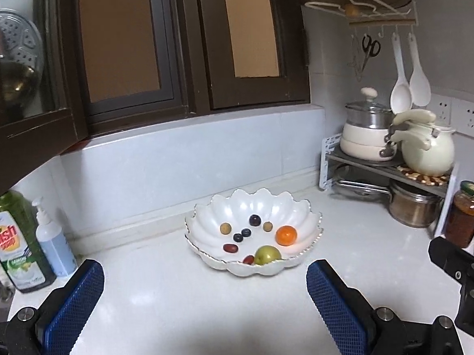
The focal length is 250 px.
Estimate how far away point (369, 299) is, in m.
0.332
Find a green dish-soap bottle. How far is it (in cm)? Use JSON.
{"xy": [12, 239], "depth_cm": 37.6}
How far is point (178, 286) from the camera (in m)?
0.441
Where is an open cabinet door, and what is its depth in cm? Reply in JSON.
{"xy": [4, 77], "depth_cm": 30.2}
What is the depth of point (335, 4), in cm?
40.4
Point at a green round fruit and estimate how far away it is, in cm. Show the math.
Position in the image: (267, 255)
Edges: (254, 258), (278, 250)
Size in pixels = sqrt((278 - 254)^2 + (258 - 250)^2) = 25 px
True size ≈ 4.4 cm
Distance from the camera = focal length * true size / size in pixels = 250 * 4.4 / 25 = 44.0 cm
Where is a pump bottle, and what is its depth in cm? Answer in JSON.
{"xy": [53, 239], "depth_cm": 42.7}
